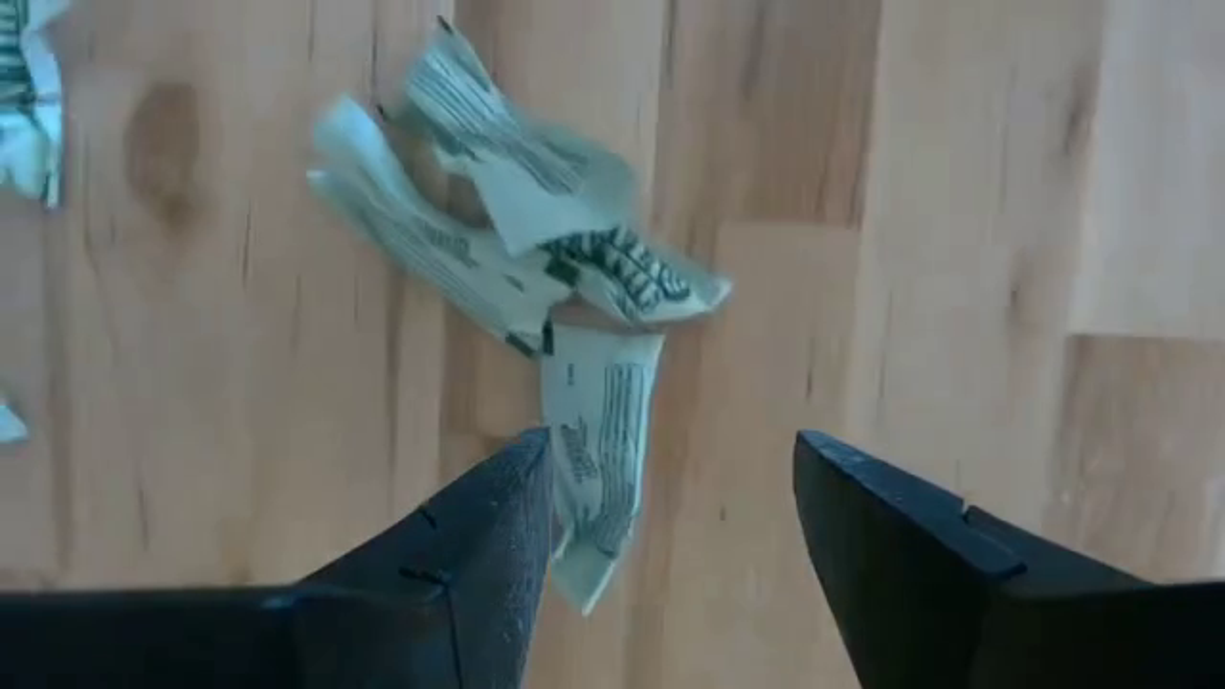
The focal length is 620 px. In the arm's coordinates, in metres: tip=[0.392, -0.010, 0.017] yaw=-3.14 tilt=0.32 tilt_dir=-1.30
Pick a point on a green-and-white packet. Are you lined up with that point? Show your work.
Green-and-white packet: at (598, 372)
Where the gripper would land: (676, 425)
Error right in the picture: about -0.016 m
Error up in the picture: about 0.012 m
Picture right, in the arm's axes = (cos(yaw), sin(yaw)) = (cos(-3.14), sin(-3.14)) = (-1.000, -0.002)
Picture up, in the arm's axes = (-sin(yaw), cos(yaw)) = (0.002, -1.000)
Move = error right * picture right + error up * picture up = -0.016 * (-1.000, -0.002) + 0.012 * (0.002, -1.000) = (0.016, -0.012) m
New position = tip + move = (0.392, -0.010) + (0.016, -0.012) = (0.408, -0.022) m
Distance to move = sqrt(0.016^2 + (-0.012)^2) = 0.02000 m
Lined up (within 0.02 m)? 0.02000 >= 0.02, so no
